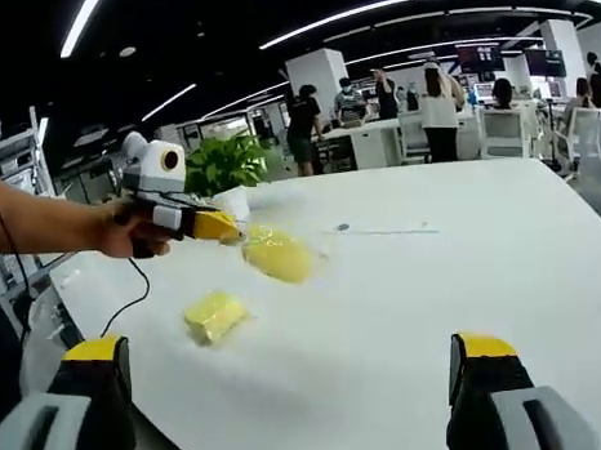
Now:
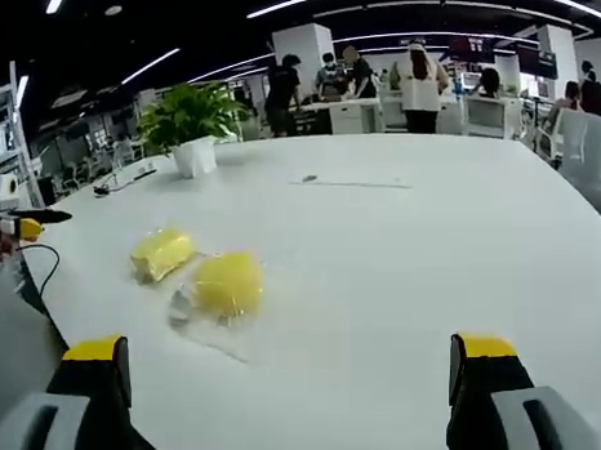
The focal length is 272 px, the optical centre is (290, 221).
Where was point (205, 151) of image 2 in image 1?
[238, 201]
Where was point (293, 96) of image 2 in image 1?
[314, 125]
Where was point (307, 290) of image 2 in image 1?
[351, 348]
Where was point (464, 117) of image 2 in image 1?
[483, 132]
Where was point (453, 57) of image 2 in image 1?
[464, 69]
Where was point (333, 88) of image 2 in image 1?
[352, 112]
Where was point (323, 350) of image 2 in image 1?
[367, 400]
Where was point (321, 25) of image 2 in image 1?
[332, 49]
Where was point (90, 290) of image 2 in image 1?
[146, 349]
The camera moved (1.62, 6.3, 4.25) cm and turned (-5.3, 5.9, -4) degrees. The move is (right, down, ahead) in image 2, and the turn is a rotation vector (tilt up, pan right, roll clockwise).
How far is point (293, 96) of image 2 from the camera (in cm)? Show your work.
Same point in image 1: (314, 125)
Lens distortion: too large to triangulate
Depth: about 334.4 cm
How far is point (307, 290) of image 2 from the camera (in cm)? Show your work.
Same point in image 1: (351, 348)
Lens distortion: too large to triangulate
Depth: about 30.8 cm
